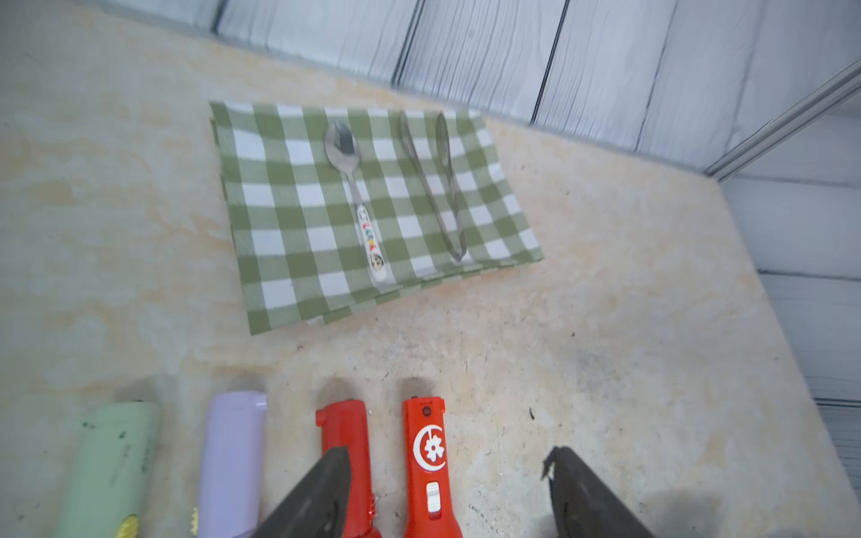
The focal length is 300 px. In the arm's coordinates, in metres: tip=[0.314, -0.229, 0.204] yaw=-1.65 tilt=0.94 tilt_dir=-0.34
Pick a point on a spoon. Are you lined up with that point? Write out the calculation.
Spoon: at (342, 146)
Going straight down, the gripper lands at: (372, 441)
Gap right in the image ≈ -0.057 m
Gap up in the image ≈ 0.268 m
Image right, in the arm's axes = (cos(yaw), sin(yaw)) = (cos(-1.65), sin(-1.65)) = (-0.079, -0.997)
Image up, in the arm's axes = (-sin(yaw), cos(yaw)) = (0.997, -0.079)
Move = gap right × image right + gap up × image up = -0.057 × (-0.079, -0.997) + 0.268 × (0.997, -0.079) = (0.272, 0.036) m
Goal = tip + move = (0.314, -0.229) + (0.272, 0.036) = (0.586, -0.193) m
Distance to move = √(0.272² + 0.036²) = 0.274 m
Lined up (within 0.02 m)? 0.274 ≥ 0.02, so no
